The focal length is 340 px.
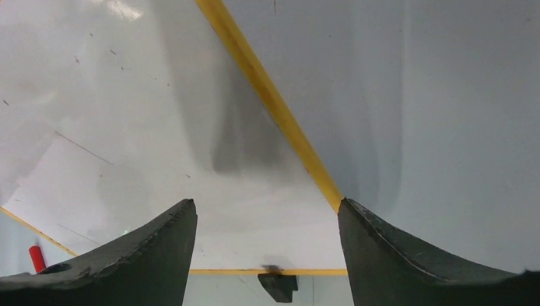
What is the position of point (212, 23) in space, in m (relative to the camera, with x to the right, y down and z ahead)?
(-0.018, -0.040, 0.105)

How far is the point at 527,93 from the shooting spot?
0.586ft

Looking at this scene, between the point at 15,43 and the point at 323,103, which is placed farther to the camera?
the point at 323,103

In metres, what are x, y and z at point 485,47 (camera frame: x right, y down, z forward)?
(0.121, -0.059, 0.189)

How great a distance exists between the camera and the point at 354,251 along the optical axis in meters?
0.119

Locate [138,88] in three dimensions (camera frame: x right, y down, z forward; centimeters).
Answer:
(-5.3, -2.6, 13.7)

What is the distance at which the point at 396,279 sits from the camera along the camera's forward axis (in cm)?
8.0

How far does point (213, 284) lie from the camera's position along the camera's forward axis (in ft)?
0.947

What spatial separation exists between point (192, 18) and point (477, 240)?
0.615 ft

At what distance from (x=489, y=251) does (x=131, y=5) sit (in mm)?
210

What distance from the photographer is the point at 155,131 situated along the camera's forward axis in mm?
155

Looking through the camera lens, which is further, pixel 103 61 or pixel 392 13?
pixel 392 13

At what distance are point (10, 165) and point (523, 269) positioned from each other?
32.0 centimetres

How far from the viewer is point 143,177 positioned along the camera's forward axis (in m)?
0.189

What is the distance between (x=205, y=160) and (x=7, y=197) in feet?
0.703

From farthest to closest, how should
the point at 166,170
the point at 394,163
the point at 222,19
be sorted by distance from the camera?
1. the point at 394,163
2. the point at 166,170
3. the point at 222,19

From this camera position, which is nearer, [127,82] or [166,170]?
[127,82]

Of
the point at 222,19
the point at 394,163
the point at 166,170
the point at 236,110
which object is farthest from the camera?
the point at 394,163

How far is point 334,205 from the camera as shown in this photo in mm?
156

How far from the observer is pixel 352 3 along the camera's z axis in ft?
0.762

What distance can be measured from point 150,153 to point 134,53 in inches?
2.34

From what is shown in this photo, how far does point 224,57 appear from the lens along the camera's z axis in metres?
0.113

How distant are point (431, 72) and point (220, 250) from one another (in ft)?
0.583
